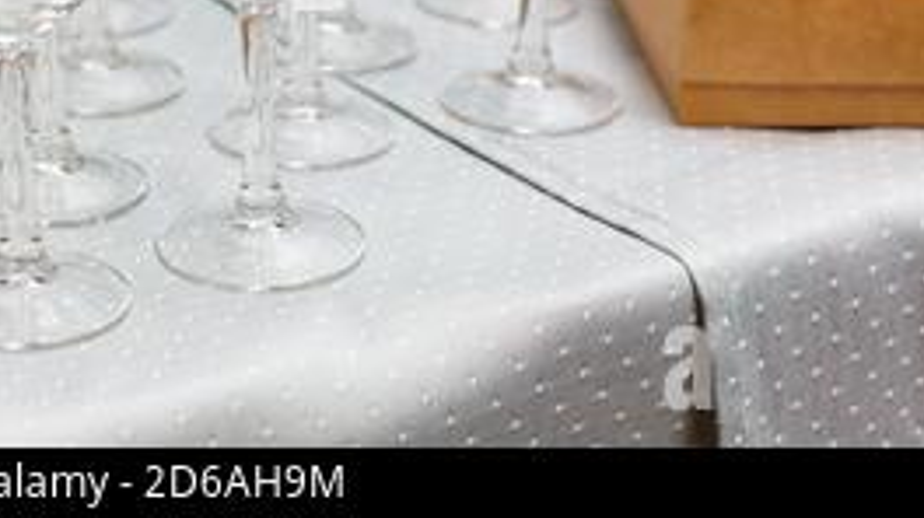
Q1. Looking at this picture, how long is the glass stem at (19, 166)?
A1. Approximately 2.3 in

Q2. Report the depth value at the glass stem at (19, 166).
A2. Approximately 36.1 in

